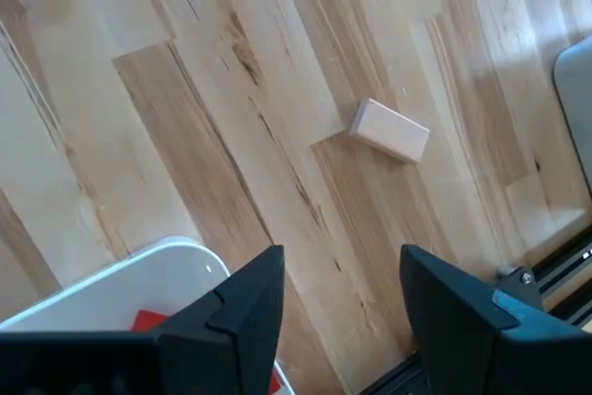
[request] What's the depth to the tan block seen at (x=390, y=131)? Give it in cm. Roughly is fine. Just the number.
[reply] 28
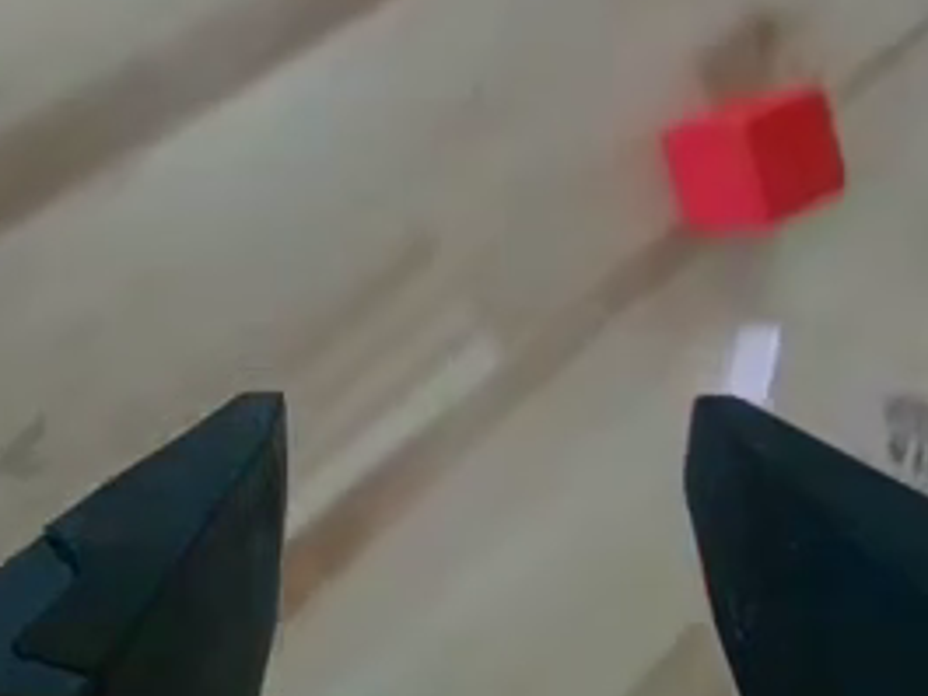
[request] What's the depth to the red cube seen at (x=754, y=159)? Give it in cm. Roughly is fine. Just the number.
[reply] 28
